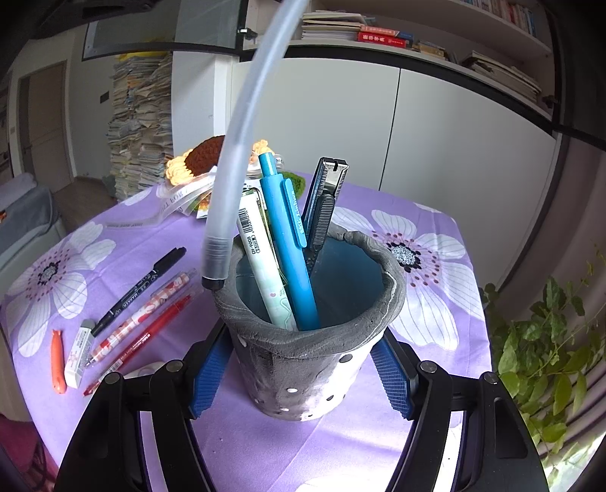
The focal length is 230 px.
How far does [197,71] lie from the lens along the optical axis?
525mm

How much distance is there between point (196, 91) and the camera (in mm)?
574

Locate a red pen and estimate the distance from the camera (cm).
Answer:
(139, 344), 13.8 cm

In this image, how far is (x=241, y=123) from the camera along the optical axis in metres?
0.060

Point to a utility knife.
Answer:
[325,204]

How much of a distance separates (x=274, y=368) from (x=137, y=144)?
4.570ft

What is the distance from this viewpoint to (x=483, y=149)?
1.419 feet

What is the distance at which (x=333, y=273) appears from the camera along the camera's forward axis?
114 mm

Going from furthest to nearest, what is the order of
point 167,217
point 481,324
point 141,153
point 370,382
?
1. point 141,153
2. point 167,217
3. point 481,324
4. point 370,382

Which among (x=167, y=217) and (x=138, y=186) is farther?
(x=138, y=186)

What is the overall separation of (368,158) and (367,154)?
0.044ft

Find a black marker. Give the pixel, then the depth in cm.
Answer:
(139, 287), 18.2 cm

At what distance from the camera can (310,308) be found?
0.337ft

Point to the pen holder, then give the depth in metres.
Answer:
[394,287], 0.078 metres

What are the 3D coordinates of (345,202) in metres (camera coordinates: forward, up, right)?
(0.373, 0.093, 0.074)

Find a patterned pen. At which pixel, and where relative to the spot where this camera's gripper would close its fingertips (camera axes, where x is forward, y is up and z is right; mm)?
[144, 314], offset (30, -10, -132)

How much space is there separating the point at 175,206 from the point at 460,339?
35.0 cm

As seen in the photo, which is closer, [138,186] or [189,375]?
[189,375]

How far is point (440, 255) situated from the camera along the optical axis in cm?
27.5

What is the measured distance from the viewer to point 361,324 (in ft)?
0.221

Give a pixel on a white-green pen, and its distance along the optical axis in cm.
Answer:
(261, 260), 8.9 cm

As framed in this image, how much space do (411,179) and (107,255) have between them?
27.17 inches

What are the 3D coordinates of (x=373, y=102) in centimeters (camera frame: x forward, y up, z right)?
(49.3, 41.1, 19.1)
